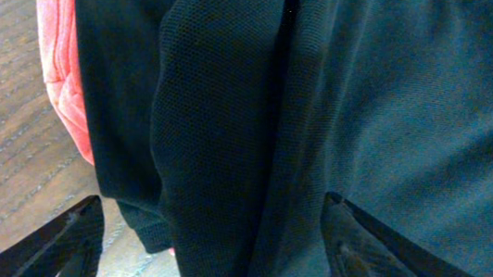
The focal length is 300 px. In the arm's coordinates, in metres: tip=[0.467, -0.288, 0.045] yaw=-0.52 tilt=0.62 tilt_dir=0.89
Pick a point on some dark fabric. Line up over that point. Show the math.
Dark fabric: at (297, 68)
Where the gripper would land: (209, 219)
Error right in the picture ≈ 0.024 m
Error up in the picture ≈ 0.046 m
Picture right, in the arm's axes = (cos(yaw), sin(yaw)) = (cos(-0.52), sin(-0.52)) = (0.868, -0.497)
Picture up, in the arm's axes = (-sin(yaw), cos(yaw)) = (0.497, 0.868)
Move = error right · picture right + error up · picture up = 0.024 · (0.868, -0.497) + 0.046 · (0.497, 0.868) = (0.044, 0.028) m
Target = tip + move = (0.467, -0.288) + (0.044, 0.028) = (0.511, -0.260) m
Distance to move = √(0.044² + 0.028²) = 0.052 m
Lined up before moving (within 0.02 m)? 0.052 ≥ 0.02, so no
